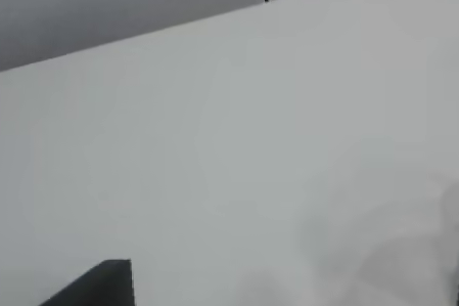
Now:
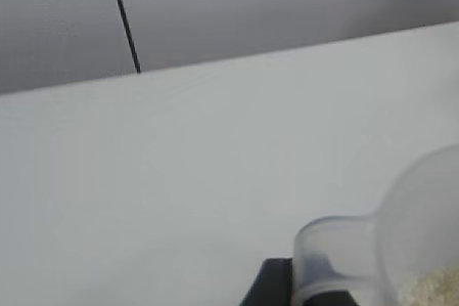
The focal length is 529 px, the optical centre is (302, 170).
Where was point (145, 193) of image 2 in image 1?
[285, 88]
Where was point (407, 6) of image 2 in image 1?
out of view
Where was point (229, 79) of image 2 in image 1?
out of view
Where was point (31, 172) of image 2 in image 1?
[193, 79]
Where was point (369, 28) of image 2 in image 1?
out of view
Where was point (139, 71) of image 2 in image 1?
out of view
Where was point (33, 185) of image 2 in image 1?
[197, 89]
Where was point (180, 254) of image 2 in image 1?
[319, 129]
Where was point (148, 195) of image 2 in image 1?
[288, 89]
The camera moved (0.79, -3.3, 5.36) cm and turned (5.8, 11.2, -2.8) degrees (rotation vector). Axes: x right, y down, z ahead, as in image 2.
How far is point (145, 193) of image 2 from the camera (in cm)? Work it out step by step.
In image 1: (285, 88)
Lens distortion: small
Without the rotation = (285, 88) rotated by (-5.8, -11.2, 2.8) degrees = (183, 138)
Disparity in y = 138 - 193 = -55 px
Pixels from centre = 138 - 170 = -32 px
Depth = (focal length * move down - pixels from centre * move ahead) / disparity = (529 * (-3.3) - (-32) * 5.36) / (-55) = (-1745.7 - (-171.52)) / (-55) = -1574.18 / (-55) = 28.6 cm
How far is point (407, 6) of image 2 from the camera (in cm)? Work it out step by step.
In image 1: out of view, so can't triangulate
Depth ~ 47.8 cm
